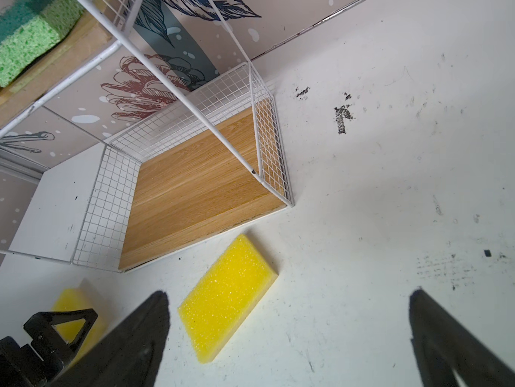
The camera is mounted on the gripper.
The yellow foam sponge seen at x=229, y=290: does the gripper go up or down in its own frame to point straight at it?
down
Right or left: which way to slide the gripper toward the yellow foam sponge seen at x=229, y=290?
left
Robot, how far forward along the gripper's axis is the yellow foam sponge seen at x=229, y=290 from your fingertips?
13.4 centimetres
